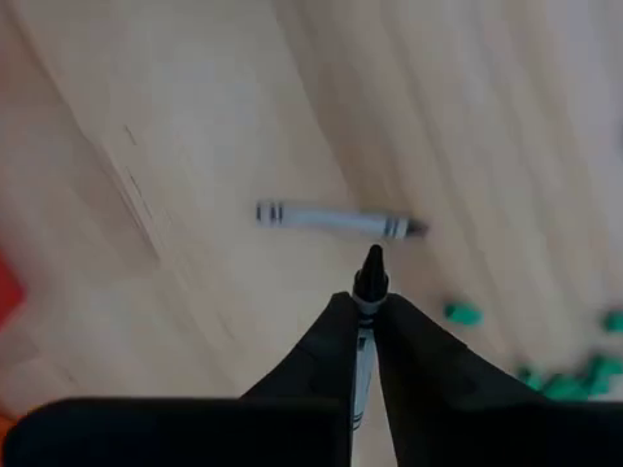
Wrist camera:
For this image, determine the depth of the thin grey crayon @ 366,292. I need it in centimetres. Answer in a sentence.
The distance between the lens and the thin grey crayon @ 366,292 is 9.5cm.
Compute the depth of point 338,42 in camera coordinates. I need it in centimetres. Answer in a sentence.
Relative to the camera, point 338,42 sits at a depth of 20.3cm.
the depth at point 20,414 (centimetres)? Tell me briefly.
The camera depth at point 20,414 is 26.0cm.
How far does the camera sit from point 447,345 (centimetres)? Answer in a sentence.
Relative to the camera, point 447,345 sits at a depth of 7.3cm.
